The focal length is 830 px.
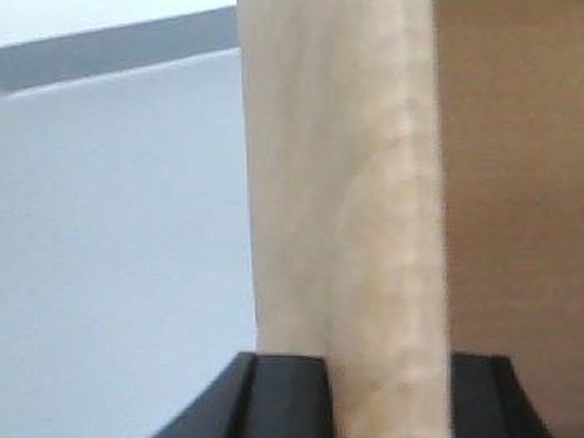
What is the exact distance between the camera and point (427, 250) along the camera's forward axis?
84mm

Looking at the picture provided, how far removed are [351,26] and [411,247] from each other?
0.091ft

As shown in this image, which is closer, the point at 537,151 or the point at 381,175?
the point at 381,175

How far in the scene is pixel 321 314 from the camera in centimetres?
10.9

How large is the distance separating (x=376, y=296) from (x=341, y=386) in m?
0.014

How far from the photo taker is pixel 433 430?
0.080 metres

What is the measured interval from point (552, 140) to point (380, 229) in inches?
10.78

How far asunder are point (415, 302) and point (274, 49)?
0.240 feet

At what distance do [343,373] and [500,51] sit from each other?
0.284 m

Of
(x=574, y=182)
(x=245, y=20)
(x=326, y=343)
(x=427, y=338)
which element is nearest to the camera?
(x=427, y=338)

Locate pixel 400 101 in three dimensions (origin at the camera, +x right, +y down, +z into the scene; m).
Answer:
(0.012, -0.013, 0.087)

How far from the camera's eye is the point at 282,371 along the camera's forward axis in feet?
0.338

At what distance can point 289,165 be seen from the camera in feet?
0.433

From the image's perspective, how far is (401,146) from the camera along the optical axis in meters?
0.086

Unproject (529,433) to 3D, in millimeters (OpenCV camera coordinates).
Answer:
(27, 24, 90)

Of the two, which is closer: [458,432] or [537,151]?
[458,432]

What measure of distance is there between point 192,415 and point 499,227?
10.71 inches

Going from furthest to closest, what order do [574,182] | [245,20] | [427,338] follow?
[574,182] → [245,20] → [427,338]

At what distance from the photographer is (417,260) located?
8.4cm

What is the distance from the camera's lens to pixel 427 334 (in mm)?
83

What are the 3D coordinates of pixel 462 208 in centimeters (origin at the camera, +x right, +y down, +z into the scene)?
(7.5, -0.5, 35.6)

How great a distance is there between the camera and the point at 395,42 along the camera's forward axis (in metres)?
0.088

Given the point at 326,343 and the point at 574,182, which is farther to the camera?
the point at 574,182
